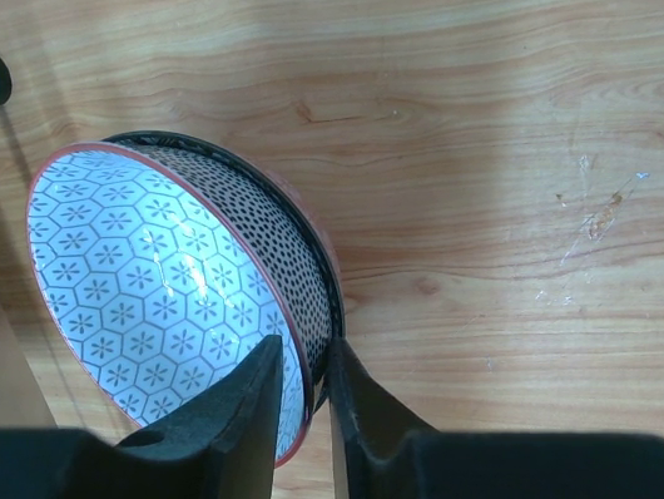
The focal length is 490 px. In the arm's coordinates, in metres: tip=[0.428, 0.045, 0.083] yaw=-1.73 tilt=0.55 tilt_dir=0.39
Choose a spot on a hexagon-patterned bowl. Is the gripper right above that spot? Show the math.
Hexagon-patterned bowl: pixel (160, 295)
Spot straight below the gripper: (358, 274)
Offset right in the picture ≈ -0.071 m
Offset up in the picture ≈ -0.003 m
Picture right, in the arm's axes = (cos(yaw), sin(yaw)) = (cos(-1.73), sin(-1.73)) = (-0.159, -0.987)
Picture up, in the arm's axes = (-sin(yaw), cos(yaw)) = (0.987, -0.159)
Move = offset right * picture right + offset up * picture up = -0.071 * (-0.159, -0.987) + (-0.003) * (0.987, -0.159) = (0.008, 0.071) m
Goal = tip + move = (0.428, 0.045) + (0.008, 0.071) = (0.436, 0.116) m
Distance to move = sqrt(0.008^2 + 0.071^2) = 0.071 m
Lined up (within 0.02 m)? 0.071 >= 0.02, so no
